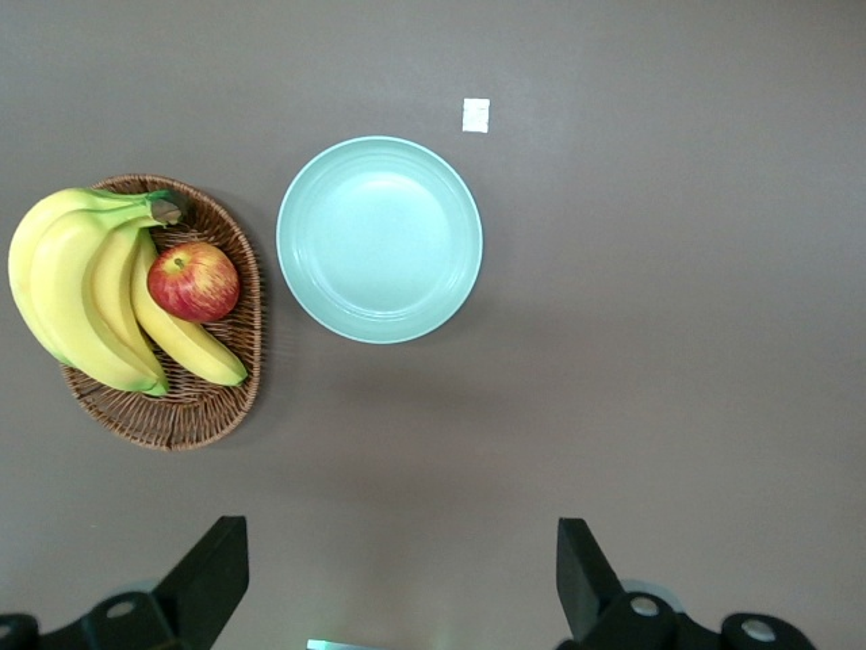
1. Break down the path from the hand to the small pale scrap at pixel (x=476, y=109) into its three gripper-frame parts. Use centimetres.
About 4.7 centimeters to the right, 24.2 centimeters up and 35.2 centimeters forward.
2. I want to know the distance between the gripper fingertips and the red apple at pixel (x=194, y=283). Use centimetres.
37.4 centimeters, roughly.
